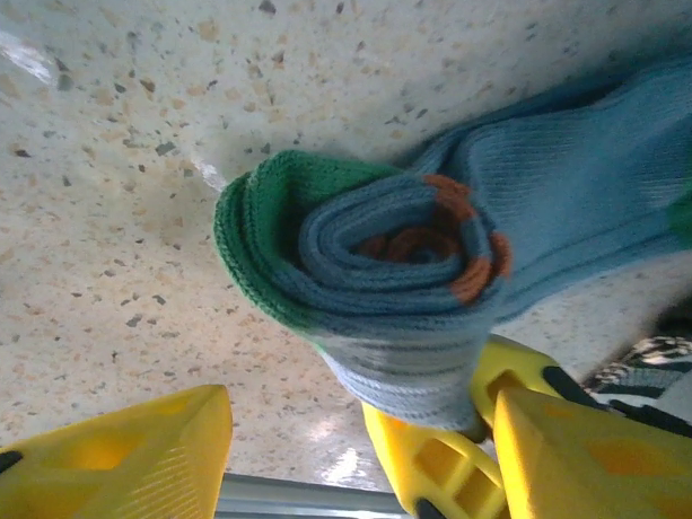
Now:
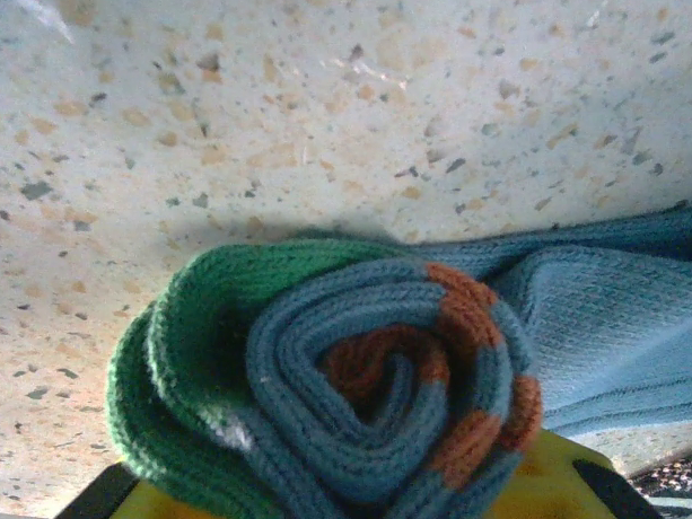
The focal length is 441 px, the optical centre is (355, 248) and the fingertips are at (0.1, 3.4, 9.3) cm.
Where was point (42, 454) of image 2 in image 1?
[126, 384]
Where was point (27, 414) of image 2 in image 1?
[123, 342]
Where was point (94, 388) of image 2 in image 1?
[175, 313]
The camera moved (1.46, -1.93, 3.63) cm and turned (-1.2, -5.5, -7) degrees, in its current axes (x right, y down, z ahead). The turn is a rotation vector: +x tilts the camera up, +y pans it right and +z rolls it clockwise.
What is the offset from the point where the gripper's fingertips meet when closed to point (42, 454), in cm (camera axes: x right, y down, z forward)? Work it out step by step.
Same point in image 1: (126, 384)
Lens distortion: small
With the camera's turn undone = (126, 384) rotated by (1.2, 5.5, 7) degrees = (165, 343)
Parallax in x = 165 − 42 = 123 px
Pixels from centre = 165 − 355 = -190 px
Depth = (focal length × move right − pixels from centre × move ahead) / parallax = (441 × 1.46 − (-190) × 3.63) / 123 = (643.86 − (-689.7)) / 123 = 1333.56 / 123 = 10.8 cm
Right of the camera = (x − centre x) × depth / focal length = (42 − 355) × 10.8 / 441 = -7.7 cm
Down from the camera = (y − centre y) × depth / focal length = (454 − 248) × 10.8 / 441 = 5.0 cm
Offset = (right, down, depth) − fingertips = (-7.7, 5.0, 10.8) − (0.1, 3.4, 9.3) = (-7.8, 1.6, 1.5) cm
Between the fingers? no
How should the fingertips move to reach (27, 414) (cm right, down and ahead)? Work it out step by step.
Same point in image 1: (123, 342)
Lens distortion: small
With the camera's turn undone = (123, 342) rotated by (1.2, 5.5, 7) degrees = (167, 303)
Parallax in x = 167 − 27 = 140 px
Pixels from centre = 167 − 355 = -188 px
Depth = (focal length × move right − pixels from centre × move ahead) / parallax = (441 × 1.46 − (-188) × 3.63) / 140 = (643.86 − (-682.44)) / 140 = 1326.3 / 140 = 9.5 cm
Right of the camera = (x − centre x) × depth / focal length = (27 − 355) × 9.5 / 441 = -7.1 cm
Down from the camera = (y − centre y) × depth / focal length = (414 − 248) × 9.5 / 441 = 3.6 cm
Offset = (right, down, depth) − fingertips = (-7.1, 3.6, 9.5) − (0.1, 3.4, 9.3) = (-7.2, 0.2, 0.2) cm
Between the fingers? no
